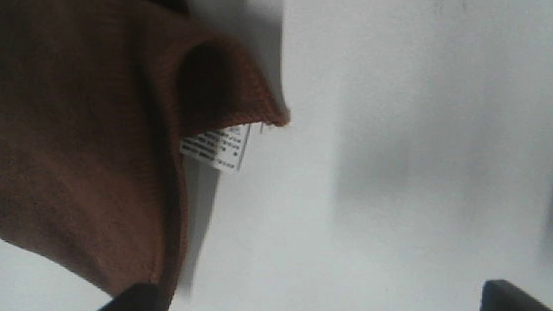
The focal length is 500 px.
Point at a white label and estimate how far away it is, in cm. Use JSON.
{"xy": [220, 147], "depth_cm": 18.6}
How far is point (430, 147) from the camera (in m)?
0.15
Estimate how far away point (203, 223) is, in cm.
20.1
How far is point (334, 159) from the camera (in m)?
0.17
